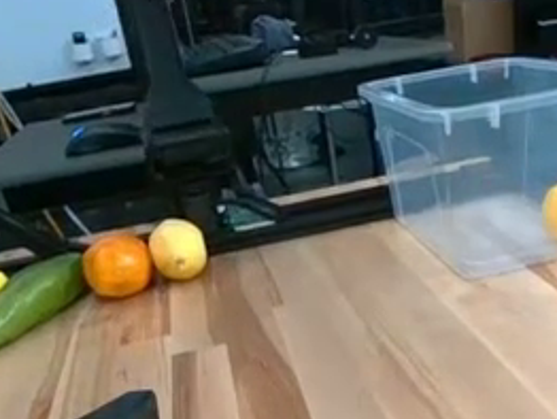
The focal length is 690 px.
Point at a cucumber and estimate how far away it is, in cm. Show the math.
Position in the image: (45, 288)
Opposite edges: (10, 279), (38, 324)
Size in pixels = √((38 - 10)² + (324 - 279)²) = 53 px
Actual size ≈ 4.9 cm
Distance = focal length × actual size / size in pixels = 690 × 4.9 / 53 = 63.8 cm
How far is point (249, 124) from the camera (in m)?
1.053
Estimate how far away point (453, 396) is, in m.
0.439
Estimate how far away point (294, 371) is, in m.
0.497
